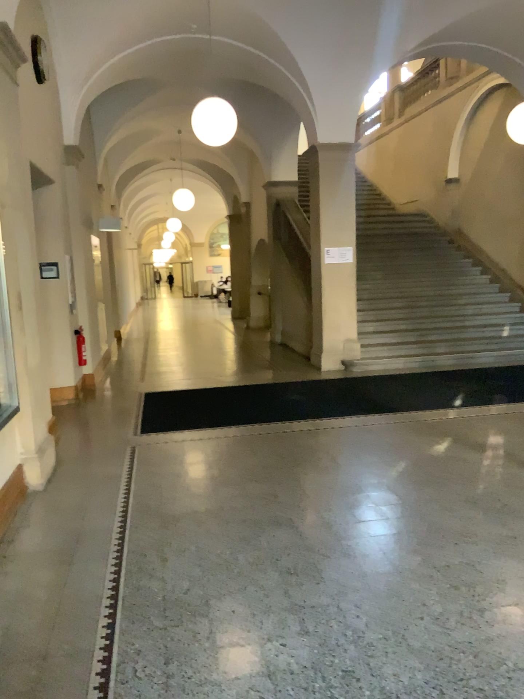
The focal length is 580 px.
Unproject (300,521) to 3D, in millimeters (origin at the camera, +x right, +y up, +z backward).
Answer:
(244, -1113, -3613)

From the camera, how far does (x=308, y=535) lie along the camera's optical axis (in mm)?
3420

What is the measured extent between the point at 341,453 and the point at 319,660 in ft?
8.72

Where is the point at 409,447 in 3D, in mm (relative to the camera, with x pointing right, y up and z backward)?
(1263, -901, -4957)

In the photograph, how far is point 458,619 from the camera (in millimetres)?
2574

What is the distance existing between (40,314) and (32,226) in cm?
71

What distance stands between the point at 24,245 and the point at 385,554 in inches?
127

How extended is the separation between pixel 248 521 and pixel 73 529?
107 centimetres

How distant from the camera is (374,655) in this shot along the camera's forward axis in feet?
7.73

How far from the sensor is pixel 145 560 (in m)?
3.19

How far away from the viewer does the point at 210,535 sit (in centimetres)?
346

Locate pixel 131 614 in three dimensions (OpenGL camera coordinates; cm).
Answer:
(-60, -126, -269)

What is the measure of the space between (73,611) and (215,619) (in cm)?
68

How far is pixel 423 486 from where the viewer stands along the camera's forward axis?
13.4ft

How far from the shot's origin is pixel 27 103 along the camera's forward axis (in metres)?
4.41

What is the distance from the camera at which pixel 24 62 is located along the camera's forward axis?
4.39 meters

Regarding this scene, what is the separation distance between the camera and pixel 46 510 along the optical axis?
12.8ft
